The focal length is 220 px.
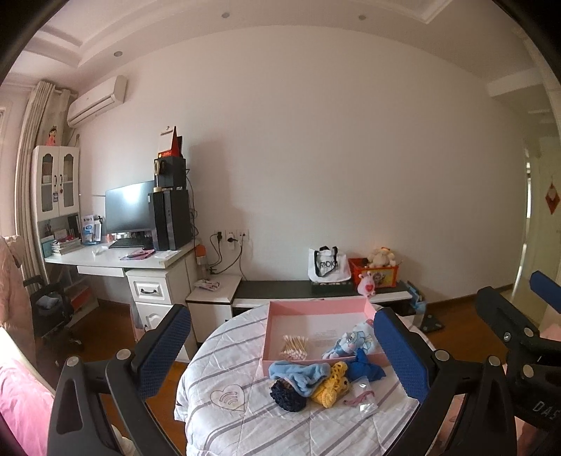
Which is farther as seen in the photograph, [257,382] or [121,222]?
[121,222]

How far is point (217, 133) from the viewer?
5.079 feet

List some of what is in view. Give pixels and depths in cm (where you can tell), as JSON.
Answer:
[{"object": "blue plush", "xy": [350, 342]}, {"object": "pink tray", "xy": [317, 309], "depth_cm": 59.2}]

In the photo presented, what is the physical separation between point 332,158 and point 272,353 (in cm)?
153.1

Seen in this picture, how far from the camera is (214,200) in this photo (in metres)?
1.674

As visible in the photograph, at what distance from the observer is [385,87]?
1416 millimetres

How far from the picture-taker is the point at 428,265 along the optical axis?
1790 millimetres

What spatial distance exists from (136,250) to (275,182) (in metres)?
1.157

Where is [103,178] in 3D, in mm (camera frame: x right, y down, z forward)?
(-1829, -697, 1625)

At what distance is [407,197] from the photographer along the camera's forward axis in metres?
1.649

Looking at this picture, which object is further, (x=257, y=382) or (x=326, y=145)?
(x=326, y=145)

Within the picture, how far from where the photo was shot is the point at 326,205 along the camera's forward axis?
1682 millimetres

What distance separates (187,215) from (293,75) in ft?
4.711

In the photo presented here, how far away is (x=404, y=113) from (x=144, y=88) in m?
2.456

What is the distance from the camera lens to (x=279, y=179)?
1.636 meters

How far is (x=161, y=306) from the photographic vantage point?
1.277 m

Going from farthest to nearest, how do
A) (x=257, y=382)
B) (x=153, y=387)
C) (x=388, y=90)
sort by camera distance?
(x=388, y=90) → (x=257, y=382) → (x=153, y=387)

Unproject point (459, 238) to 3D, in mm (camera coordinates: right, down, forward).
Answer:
(1807, -86, 1711)
